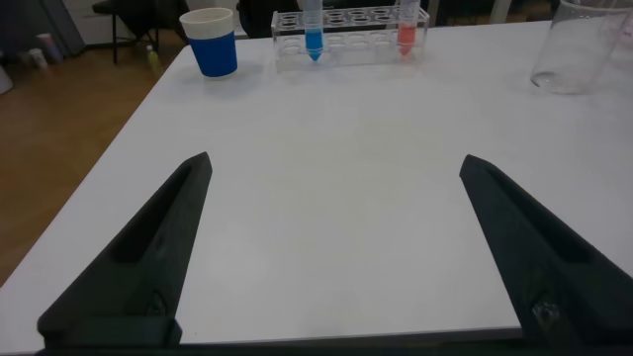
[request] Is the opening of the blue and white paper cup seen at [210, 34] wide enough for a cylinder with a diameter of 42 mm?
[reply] Yep.
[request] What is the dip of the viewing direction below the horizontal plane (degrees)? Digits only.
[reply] 43
